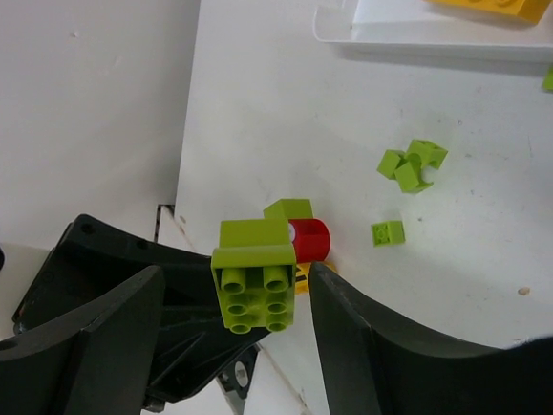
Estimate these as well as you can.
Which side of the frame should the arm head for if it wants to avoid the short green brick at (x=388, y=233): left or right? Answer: left
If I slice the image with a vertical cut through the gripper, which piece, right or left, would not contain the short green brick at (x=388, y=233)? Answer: left
